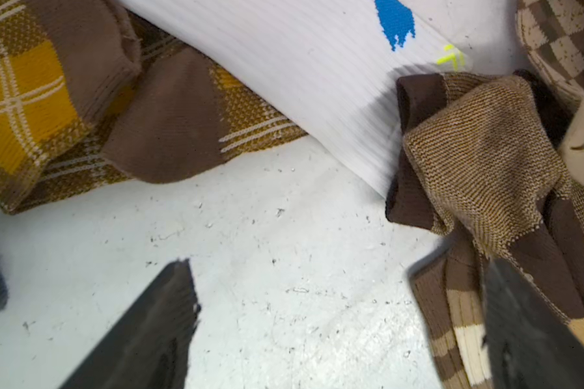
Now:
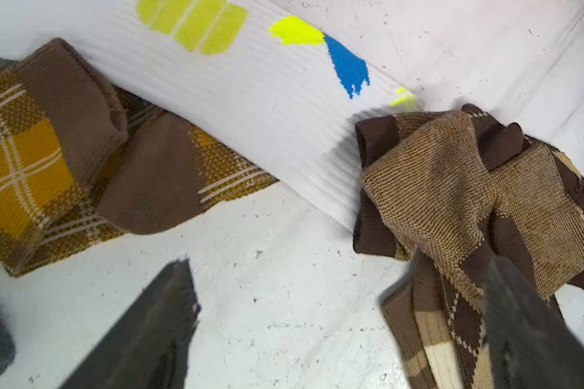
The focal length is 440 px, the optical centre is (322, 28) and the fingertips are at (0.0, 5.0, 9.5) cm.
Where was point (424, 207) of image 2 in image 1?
[474, 179]
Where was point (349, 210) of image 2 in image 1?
[383, 174]
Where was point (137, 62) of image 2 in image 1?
out of view
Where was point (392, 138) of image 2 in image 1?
[439, 99]
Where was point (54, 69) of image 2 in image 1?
out of view
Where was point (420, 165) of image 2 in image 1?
[473, 132]
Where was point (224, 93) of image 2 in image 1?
[252, 31]
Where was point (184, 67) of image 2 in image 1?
out of view
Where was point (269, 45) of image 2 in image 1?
out of view
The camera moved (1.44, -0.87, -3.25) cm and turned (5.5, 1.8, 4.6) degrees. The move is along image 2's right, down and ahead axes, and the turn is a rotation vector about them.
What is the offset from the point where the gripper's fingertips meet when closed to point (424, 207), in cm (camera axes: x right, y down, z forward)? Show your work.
In image 1: (474, 179)
Lens distortion: small
Without the rotation = (474, 179) rotated by (-5.5, -1.8, -4.6) degrees = (478, 213)
Disparity in x = 478 - 424 = 54 px
Pixels from centre = 478 - 322 = 156 px
Depth = (focal length * move right - pixels from centre * move ahead) / disparity = (440 * 1.44 - 156 * (-3.25)) / 54 = (633.6 - (-507)) / 54 = 1140.6 / 54 = 21.1 cm
Right of the camera ~ 4.9 cm
Down from the camera ~ 8.0 cm
Offset = (right, down, depth) - fingertips = (4.9, 8.0, 21.1) - (0.0, 5.0, 9.5) = (4.9, 3.0, 11.6) cm
Is that point where the fingertips would close? no
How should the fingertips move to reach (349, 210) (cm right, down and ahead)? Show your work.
In image 1: (383, 174)
Lens distortion: small
Without the rotation = (383, 174) rotated by (-5.5, -1.8, -4.6) degrees = (385, 217)
Disparity in x = 385 - 349 = 36 px
Pixels from centre = 385 - 322 = 63 px
Depth = (focal length * move right - pixels from centre * move ahead) / disparity = (440 * 1.44 - 63 * (-3.25)) / 36 = (633.6 - (-204.75)) / 36 = 838.35 / 36 = 23.3 cm
Right of the camera ~ 1.5 cm
Down from the camera ~ 9.0 cm
Offset = (right, down, depth) - fingertips = (1.5, 9.0, 23.3) - (0.0, 5.0, 9.5) = (1.5, 4.0, 13.8) cm
Is that point where the fingertips would close? no
